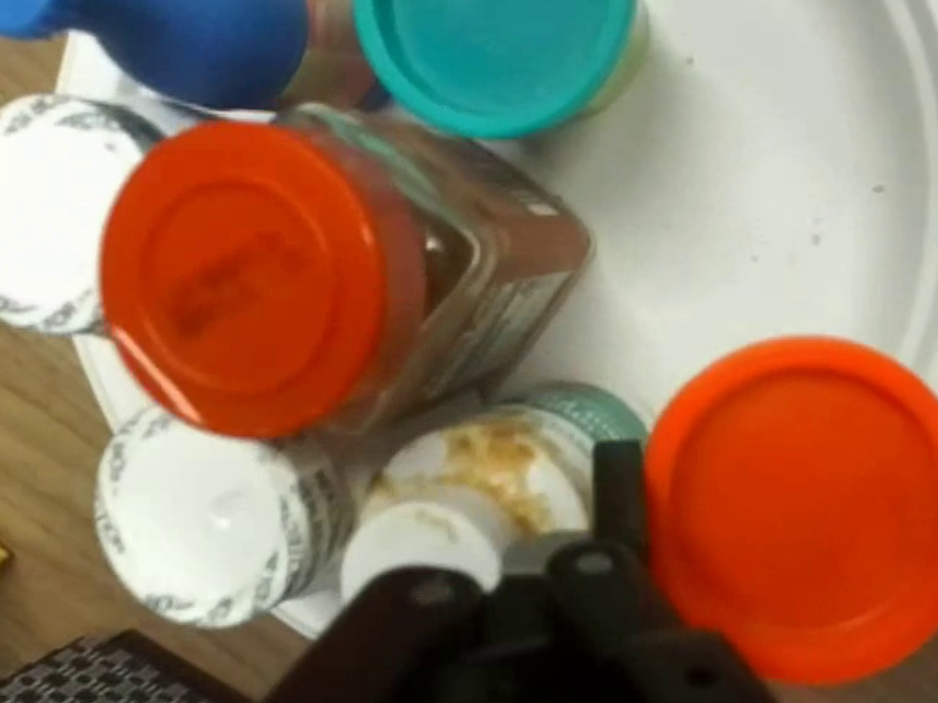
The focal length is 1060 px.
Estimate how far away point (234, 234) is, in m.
0.14
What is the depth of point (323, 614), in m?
0.25
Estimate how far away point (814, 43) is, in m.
0.22
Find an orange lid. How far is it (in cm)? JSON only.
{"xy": [807, 509], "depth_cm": 15.9}
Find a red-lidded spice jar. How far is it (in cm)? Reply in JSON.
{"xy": [245, 277], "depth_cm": 14.2}
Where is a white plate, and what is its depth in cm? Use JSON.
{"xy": [816, 111], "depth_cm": 22.6}
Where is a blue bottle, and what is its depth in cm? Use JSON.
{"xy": [203, 12], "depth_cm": 17.3}
